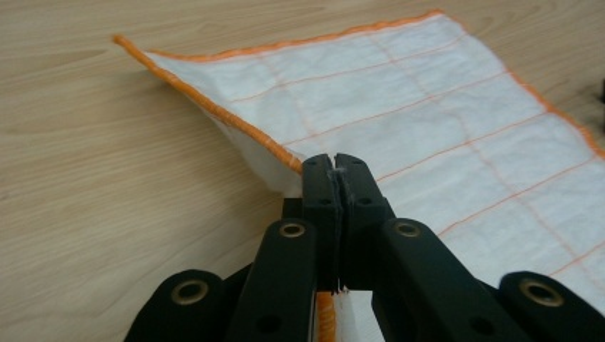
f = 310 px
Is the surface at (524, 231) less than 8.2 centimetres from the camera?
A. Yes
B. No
B. No

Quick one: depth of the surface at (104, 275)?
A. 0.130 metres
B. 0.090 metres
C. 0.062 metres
A. 0.130 metres

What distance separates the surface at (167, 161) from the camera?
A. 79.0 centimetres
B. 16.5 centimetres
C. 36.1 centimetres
B. 16.5 centimetres

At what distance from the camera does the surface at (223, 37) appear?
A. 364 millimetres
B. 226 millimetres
B. 226 millimetres

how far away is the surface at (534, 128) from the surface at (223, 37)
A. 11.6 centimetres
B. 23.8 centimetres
B. 23.8 centimetres

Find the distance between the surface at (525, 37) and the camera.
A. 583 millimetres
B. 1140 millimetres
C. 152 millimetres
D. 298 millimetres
D. 298 millimetres

